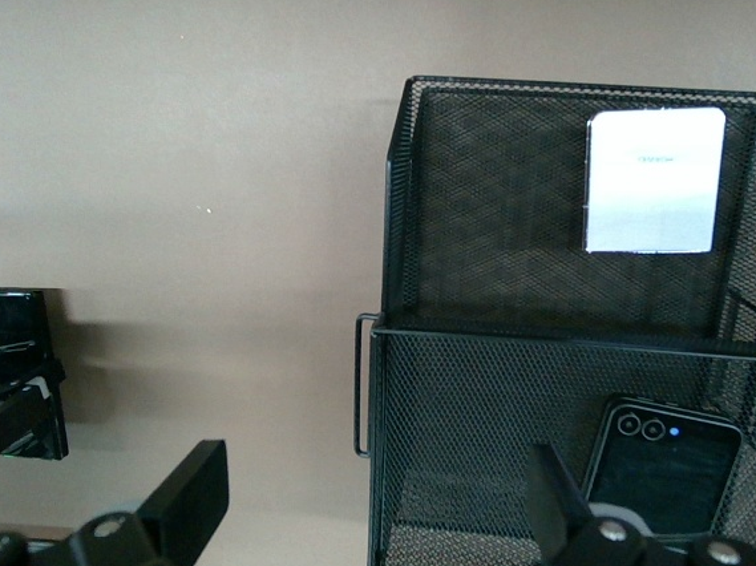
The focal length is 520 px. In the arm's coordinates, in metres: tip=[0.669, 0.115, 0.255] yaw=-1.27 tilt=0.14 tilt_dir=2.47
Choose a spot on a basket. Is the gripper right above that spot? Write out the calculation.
Basket: pixel (387, 347)
Where the gripper would land: (419, 334)
Error right in the picture ≈ -0.018 m
Error up in the picture ≈ -0.006 m
Picture right, in the arm's axes = (cos(yaw), sin(yaw)) = (cos(-1.27), sin(-1.27)) = (0.296, -0.955)
Picture up, in the arm's axes = (-sin(yaw), cos(yaw)) = (0.955, 0.296)
Move = error right × picture right + error up × picture up = -0.018 × (0.296, -0.955) + (-0.006) × (0.955, 0.296) = (-0.011, 0.015) m
New position = tip + move = (0.669, 0.115) + (-0.011, 0.015) = (0.658, 0.130) m
Length of the move = √((-0.011)² + 0.015²) = 0.019 m
Lined up (within 0.02 m)? 0.019 < 0.02, so yes
